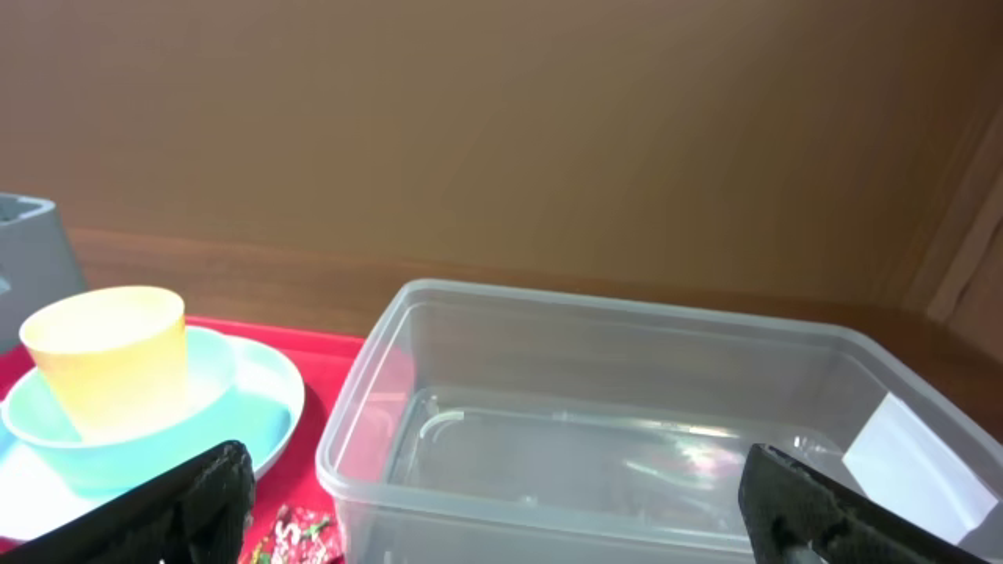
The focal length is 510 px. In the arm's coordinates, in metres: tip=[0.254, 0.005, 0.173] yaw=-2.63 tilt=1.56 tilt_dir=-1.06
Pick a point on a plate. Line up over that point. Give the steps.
Plate: at (39, 506)
Spot straight below the gripper: below the picture
Error right in the picture ≈ -0.233 m
Error up in the picture ≈ 0.124 m
Picture right, in the arm's axes = (cos(yaw), sin(yaw)) = (cos(-2.63), sin(-2.63)) = (-0.872, -0.490)
Picture up, in the arm's axes = (-sin(yaw), cos(yaw)) = (0.490, -0.872)
Move = error right × picture right + error up × picture up = -0.233 × (-0.872, -0.490) + 0.124 × (0.490, -0.872) = (0.264, 0.006) m
New position = tip + move = (0.254, 0.005) + (0.264, 0.006) = (0.518, 0.011) m
Distance to move = √(0.264² + 0.006²) = 0.264 m
Already lined up (within 0.02 m)? 0.264 ≥ 0.02, so no
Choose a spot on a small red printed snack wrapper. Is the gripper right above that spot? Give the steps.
Small red printed snack wrapper: at (301, 541)
Spot straight below the gripper: below the picture
Error right in the picture ≈ -0.085 m
Error up in the picture ≈ 0.108 m
Picture right, in the arm's axes = (cos(yaw), sin(yaw)) = (cos(-2.63), sin(-2.63)) = (-0.872, -0.490)
Picture up, in the arm's axes = (-sin(yaw), cos(yaw)) = (0.490, -0.872)
Move = error right × picture right + error up × picture up = -0.085 × (-0.872, -0.490) + 0.108 × (0.490, -0.872) = (0.127, -0.053) m
New position = tip + move = (0.254, 0.005) + (0.127, -0.053) = (0.381, -0.048) m
Distance to move = √(0.127² + (-0.053)²) = 0.138 m
Lined up (within 0.02 m)? 0.138 ≥ 0.02, so no
